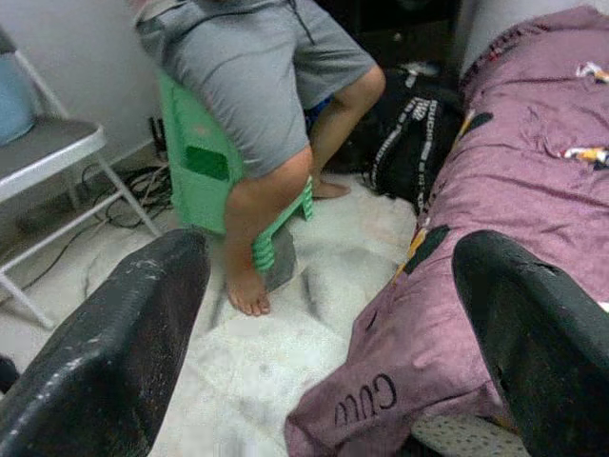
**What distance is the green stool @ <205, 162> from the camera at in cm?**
103.0 cm

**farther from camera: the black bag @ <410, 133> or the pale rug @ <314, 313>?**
the black bag

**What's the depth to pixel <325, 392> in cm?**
67.3 cm

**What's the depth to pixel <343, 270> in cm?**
110.7 cm

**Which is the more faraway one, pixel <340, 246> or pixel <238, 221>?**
pixel <340, 246>

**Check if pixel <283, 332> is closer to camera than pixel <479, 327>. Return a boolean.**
false

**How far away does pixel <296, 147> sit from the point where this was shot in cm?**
73.1 cm

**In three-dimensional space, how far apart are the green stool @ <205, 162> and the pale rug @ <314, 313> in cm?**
49.3 cm

